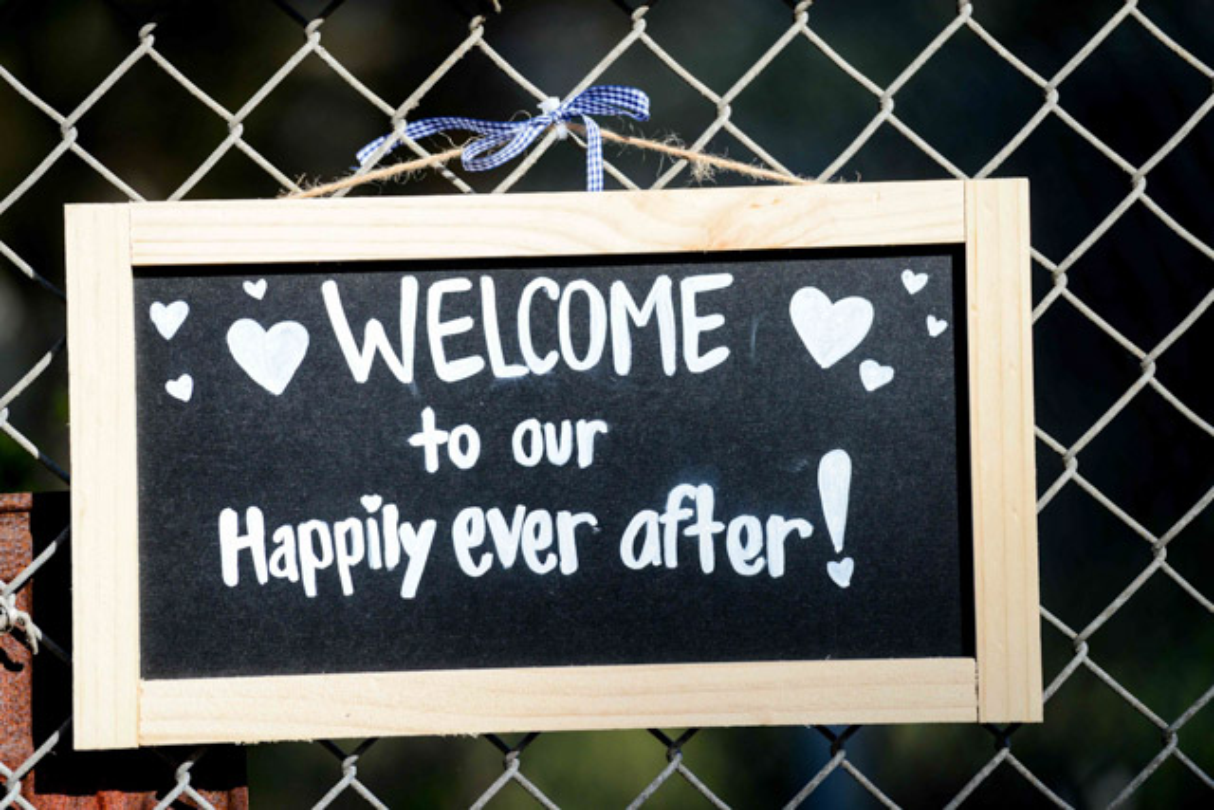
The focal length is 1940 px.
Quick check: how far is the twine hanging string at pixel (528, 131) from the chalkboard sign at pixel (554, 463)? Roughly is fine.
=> About 0.14 m apart.
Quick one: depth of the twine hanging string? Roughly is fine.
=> Maybe 0.83 m.
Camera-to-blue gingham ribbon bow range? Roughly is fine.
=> Around 0.83 m.
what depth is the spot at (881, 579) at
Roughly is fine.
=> The camera is 0.81 m from the spot at (881, 579).
